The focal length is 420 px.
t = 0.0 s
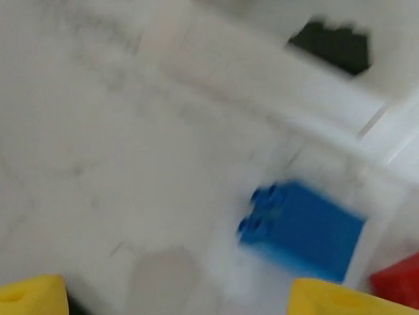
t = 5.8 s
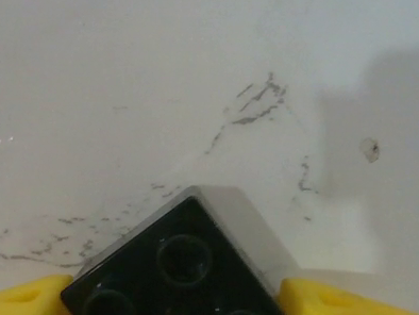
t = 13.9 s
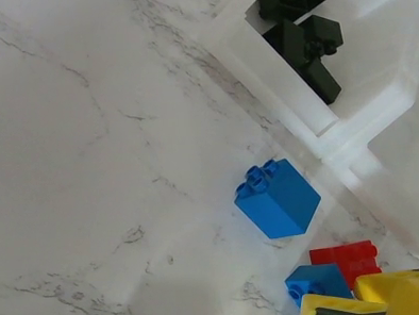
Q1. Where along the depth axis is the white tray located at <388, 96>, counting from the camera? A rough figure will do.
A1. 11 inches.

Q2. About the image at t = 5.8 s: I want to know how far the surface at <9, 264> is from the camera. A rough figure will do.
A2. 4 inches.

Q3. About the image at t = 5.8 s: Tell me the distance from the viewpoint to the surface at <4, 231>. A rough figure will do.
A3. 4 inches.

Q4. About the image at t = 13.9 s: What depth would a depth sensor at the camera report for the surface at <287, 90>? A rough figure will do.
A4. 11 inches.

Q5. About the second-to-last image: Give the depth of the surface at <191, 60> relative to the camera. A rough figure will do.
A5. 4 inches.

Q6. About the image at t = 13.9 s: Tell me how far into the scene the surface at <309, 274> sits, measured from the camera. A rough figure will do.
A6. 11 inches.

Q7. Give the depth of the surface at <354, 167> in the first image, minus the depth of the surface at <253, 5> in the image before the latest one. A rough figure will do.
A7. 5 inches.

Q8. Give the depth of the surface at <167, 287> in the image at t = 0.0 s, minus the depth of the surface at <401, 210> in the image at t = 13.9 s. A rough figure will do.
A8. -5 inches.

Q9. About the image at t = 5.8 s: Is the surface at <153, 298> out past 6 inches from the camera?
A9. No.

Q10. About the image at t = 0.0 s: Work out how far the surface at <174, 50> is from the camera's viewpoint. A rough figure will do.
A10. 7 inches.

